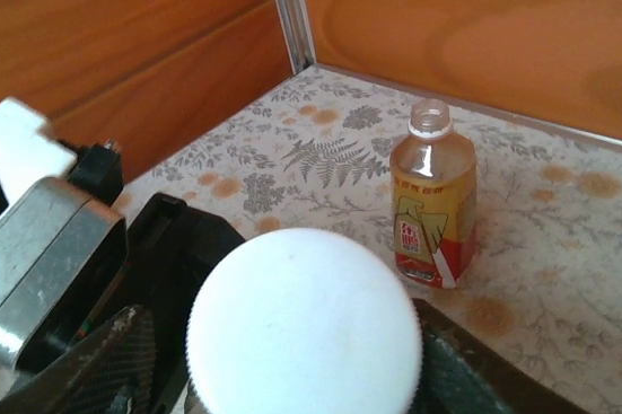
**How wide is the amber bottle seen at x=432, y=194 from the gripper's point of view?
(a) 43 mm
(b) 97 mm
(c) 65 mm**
c

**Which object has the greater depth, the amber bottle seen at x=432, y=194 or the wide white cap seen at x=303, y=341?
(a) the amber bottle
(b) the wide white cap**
a

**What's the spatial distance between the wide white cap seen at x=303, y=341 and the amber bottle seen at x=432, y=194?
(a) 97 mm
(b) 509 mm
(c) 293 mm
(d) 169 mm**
c

